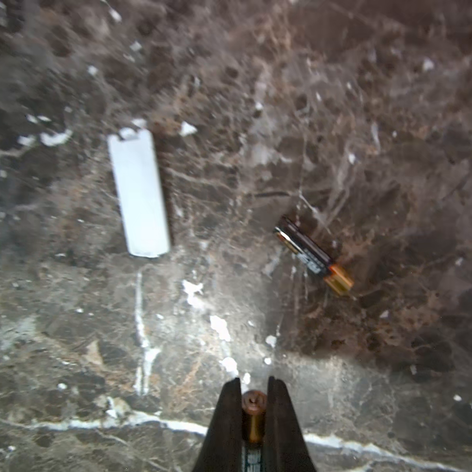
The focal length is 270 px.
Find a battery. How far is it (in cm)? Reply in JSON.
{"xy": [321, 264], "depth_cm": 11.9}
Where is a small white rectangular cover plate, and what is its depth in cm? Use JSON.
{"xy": [132, 150], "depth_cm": 13.6}
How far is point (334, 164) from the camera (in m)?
0.12
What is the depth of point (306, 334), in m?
0.13
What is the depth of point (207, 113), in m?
0.14
